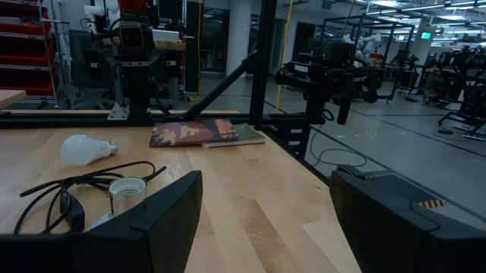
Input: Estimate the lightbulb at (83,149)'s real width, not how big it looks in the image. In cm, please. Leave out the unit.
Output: 4.7
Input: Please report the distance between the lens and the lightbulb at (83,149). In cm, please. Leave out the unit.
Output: 44.9
